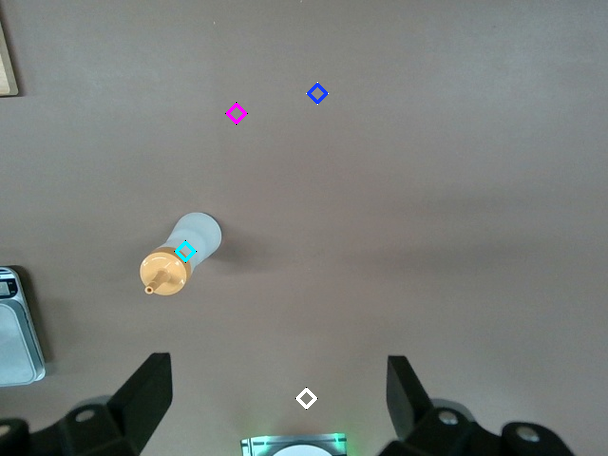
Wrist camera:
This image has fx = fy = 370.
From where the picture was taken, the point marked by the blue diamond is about 51.3 cm away.
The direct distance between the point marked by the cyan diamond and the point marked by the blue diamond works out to 27.9 cm.
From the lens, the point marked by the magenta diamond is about 51.8 cm away.
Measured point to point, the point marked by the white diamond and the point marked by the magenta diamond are 49.6 cm apart.
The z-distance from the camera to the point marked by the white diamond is 65.5 cm.
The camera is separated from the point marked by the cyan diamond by 43.5 cm.
